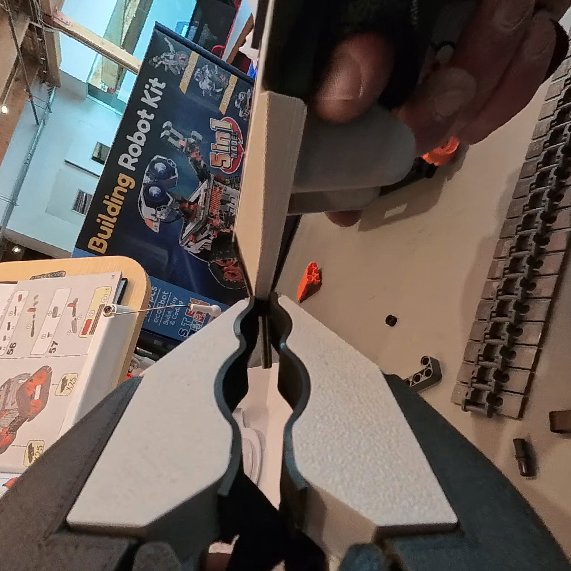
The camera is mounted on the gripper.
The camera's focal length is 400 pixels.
front-most of the point at <276, 221>, the point at <223, 263> ... The point at <276, 221>
front-most of the point at <437, 306>, the point at <398, 262> ... The point at <437, 306>
front-most of the point at <353, 455>, the point at <287, 101> ... The point at <353, 455>
